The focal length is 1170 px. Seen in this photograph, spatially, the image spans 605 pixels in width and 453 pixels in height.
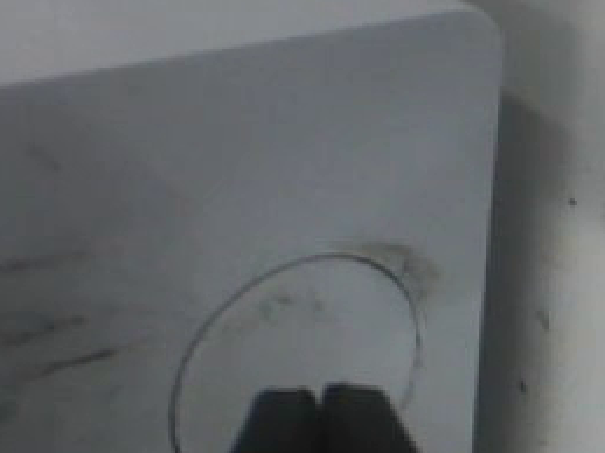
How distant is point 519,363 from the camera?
18.7 cm

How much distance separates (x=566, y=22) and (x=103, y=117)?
0.233ft

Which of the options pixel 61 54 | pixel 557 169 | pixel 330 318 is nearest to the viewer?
pixel 61 54

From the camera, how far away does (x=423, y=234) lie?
14.9 cm

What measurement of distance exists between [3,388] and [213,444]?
0.03 m

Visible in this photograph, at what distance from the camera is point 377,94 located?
138 millimetres

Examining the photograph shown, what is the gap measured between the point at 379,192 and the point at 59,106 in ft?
0.14

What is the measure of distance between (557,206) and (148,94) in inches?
2.84

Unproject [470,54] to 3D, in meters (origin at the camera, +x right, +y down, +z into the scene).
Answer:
(0.021, -0.021, 0.142)

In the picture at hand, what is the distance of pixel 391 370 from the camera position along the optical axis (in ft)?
0.51

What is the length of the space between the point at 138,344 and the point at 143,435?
0.01m

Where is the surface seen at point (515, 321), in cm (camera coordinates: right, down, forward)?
(3.4, 1.5, 18.7)

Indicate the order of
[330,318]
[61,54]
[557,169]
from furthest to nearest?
[557,169]
[330,318]
[61,54]

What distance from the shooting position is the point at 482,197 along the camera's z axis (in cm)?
15.2

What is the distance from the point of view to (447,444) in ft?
0.55

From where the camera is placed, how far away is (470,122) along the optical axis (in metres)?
0.15

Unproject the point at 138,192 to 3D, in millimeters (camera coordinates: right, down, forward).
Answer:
(-18, -4, 127)

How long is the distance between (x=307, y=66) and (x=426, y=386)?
0.05m

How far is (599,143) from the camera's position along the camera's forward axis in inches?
6.26

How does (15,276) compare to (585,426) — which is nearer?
(15,276)

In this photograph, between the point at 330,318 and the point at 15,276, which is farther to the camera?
the point at 330,318

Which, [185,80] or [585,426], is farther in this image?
[585,426]

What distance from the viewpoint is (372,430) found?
0.348 feet
